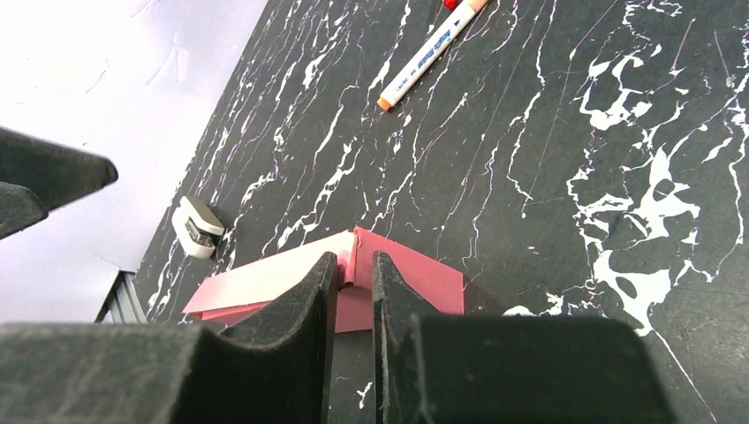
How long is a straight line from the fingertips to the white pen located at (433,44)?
Around 0.194 metres, I'd say.
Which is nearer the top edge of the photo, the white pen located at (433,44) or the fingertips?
The white pen located at (433,44) is closer to the top edge than the fingertips.
